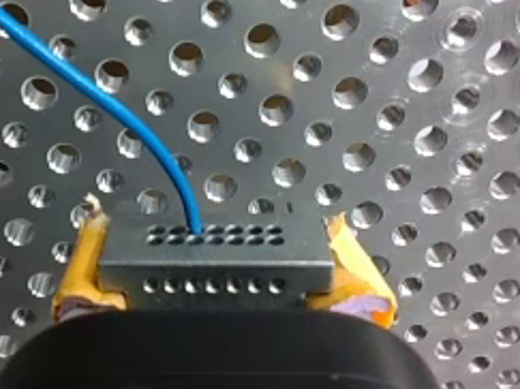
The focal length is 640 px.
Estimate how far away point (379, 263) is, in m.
0.203
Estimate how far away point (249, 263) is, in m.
0.112
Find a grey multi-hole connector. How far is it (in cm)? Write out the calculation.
Pixel: (251, 266)
Opposite edges: (101, 261), (332, 261)
Size in the image = 332 - 101 = 231 px
Real size: about 4.1 cm
Distance = focal length * real size / size in the image = 640 * 4.1 / 231 = 11.4 cm
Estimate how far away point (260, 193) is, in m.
0.186
